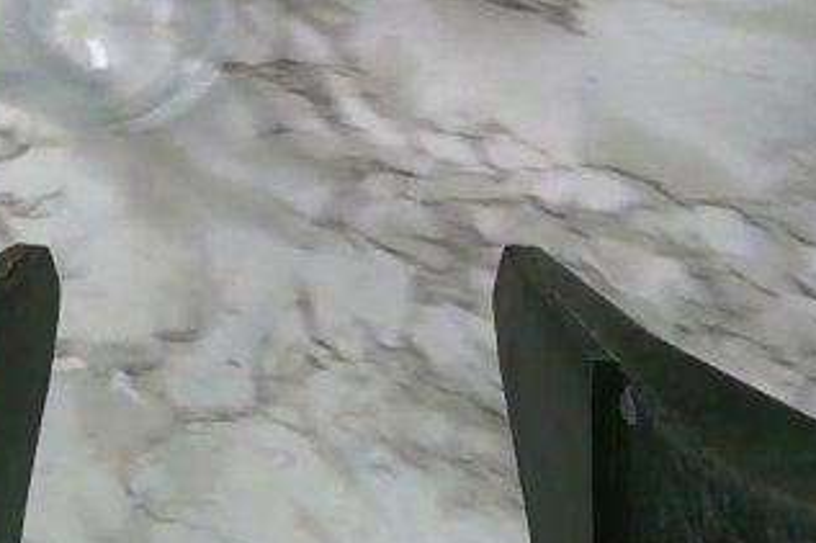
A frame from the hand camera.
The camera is 38.7cm above the table.
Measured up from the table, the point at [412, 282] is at 0.0cm.
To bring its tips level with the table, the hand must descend 24.5cm.
